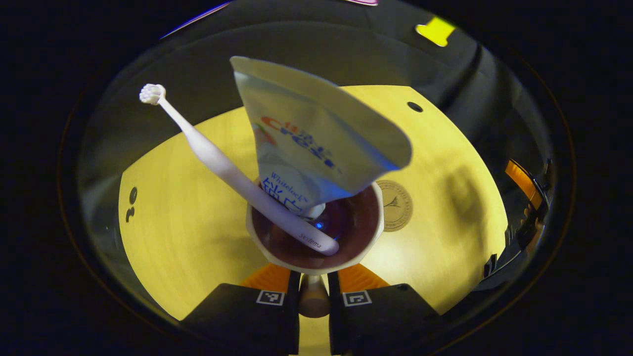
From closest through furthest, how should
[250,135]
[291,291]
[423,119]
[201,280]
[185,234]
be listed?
[291,291] → [201,280] → [185,234] → [250,135] → [423,119]

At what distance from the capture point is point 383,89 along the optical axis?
0.39 metres

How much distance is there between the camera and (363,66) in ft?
0.92

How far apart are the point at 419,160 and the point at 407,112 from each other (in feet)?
0.63

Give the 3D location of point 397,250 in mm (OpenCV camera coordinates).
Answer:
(128, 120, 200)

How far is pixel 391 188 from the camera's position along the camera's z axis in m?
0.25

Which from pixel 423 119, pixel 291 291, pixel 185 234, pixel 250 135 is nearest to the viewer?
pixel 291 291

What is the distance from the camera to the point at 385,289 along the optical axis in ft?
0.20

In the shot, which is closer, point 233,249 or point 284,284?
point 284,284

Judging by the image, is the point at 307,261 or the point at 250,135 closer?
the point at 307,261

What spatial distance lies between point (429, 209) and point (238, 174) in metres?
0.30

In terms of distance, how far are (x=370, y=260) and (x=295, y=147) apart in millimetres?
219

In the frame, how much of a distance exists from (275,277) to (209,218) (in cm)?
19.4

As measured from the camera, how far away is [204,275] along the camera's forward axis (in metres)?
0.17

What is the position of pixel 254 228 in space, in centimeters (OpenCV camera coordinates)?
(-3.2, 2.8, 7.7)

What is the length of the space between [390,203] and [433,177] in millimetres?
136

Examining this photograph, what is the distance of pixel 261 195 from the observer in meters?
0.07

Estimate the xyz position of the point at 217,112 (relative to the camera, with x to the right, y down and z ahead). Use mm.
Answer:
(-236, -192, 299)

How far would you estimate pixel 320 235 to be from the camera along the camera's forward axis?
9.0 centimetres

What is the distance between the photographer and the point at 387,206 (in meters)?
0.23

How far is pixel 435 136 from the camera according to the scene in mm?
320

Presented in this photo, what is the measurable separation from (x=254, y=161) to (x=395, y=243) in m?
0.28

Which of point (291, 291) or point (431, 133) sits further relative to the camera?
point (431, 133)
